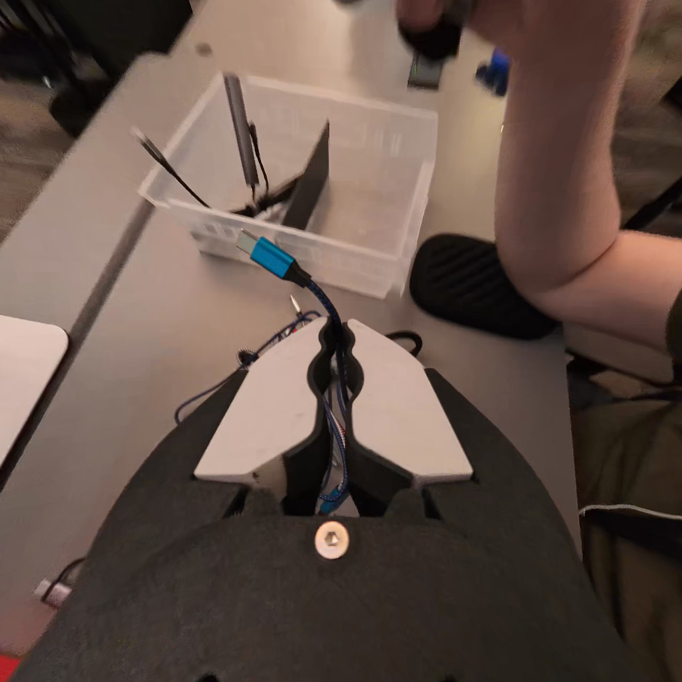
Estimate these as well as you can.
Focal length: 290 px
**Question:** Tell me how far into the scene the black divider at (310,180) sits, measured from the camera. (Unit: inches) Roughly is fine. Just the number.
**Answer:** 14

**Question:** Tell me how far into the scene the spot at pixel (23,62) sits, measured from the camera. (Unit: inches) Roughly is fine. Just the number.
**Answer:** 59

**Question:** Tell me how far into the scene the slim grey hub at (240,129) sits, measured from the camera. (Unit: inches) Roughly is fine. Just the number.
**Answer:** 15

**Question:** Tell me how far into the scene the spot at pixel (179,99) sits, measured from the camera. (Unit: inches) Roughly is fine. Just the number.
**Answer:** 20

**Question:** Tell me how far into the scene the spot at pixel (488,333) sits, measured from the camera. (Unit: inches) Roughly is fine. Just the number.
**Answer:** 14

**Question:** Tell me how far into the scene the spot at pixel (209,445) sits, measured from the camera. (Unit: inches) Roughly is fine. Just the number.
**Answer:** 3

